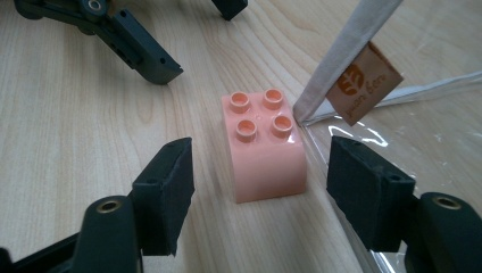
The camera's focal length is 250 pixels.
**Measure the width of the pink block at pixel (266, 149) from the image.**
3.0 centimeters.

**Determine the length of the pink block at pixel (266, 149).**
5.0 centimeters.

